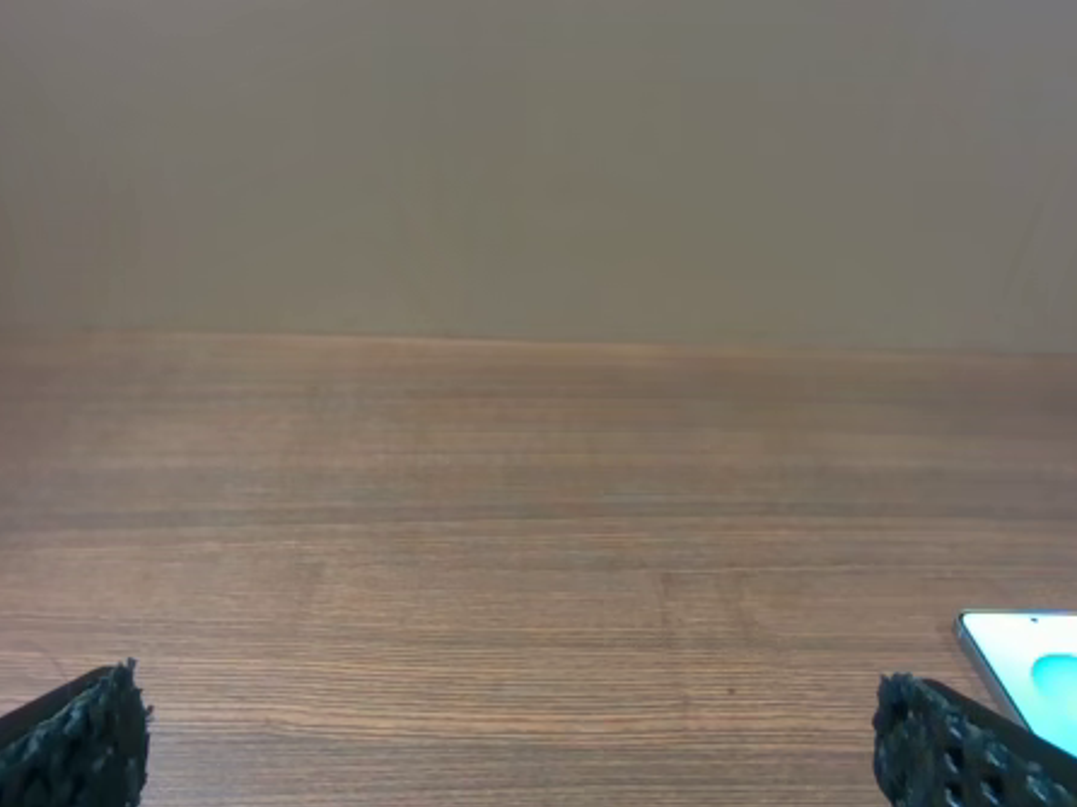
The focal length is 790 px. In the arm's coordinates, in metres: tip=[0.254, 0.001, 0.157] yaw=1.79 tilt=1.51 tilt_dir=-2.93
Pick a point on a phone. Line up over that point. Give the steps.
Phone: pixel (1070, 677)
Where the gripper would land: below the picture
Offset right in the picture ~ 0.232 m
Offset up in the picture ~ 0.166 m
Picture right, in the arm's axes = (cos(yaw), sin(yaw)) = (cos(1.79), sin(1.79)) = (-0.217, 0.976)
Picture up, in the arm's axes = (-sin(yaw), cos(yaw)) = (-0.976, -0.217)
Move = offset right * picture right + offset up * picture up = 0.232 * (-0.217, 0.976) + 0.166 * (-0.976, -0.217) = (-0.212, 0.190) m
New position = tip + move = (0.254, 0.001) + (-0.212, 0.190) = (0.042, 0.191) m
Length of the move = sqrt((-0.212)**2 + 0.190**2) = 0.285 m
Lined up before moving (within 0.02 m)? 0.285 >= 0.02, so no
